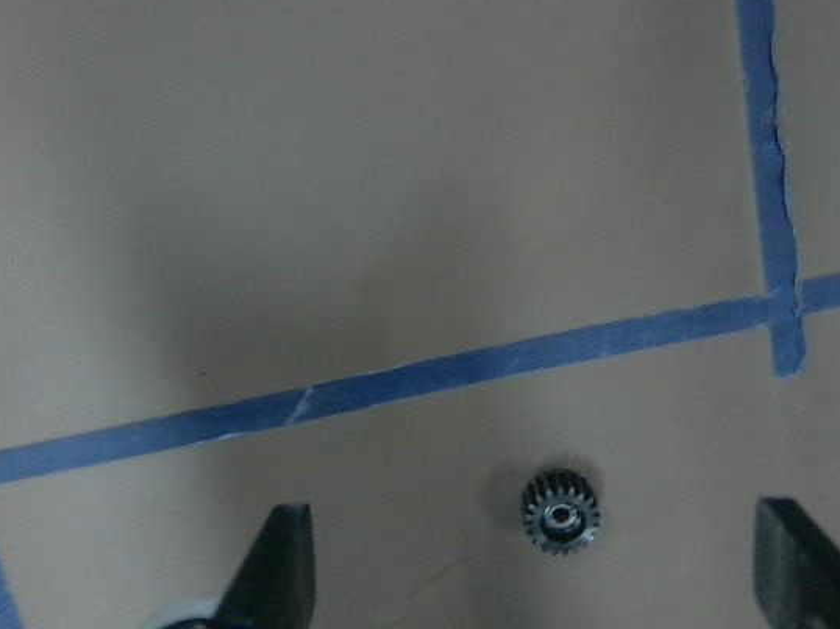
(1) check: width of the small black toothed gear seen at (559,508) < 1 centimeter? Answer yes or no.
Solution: No
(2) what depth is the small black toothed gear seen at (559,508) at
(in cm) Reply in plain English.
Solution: Around 23.6 centimeters.
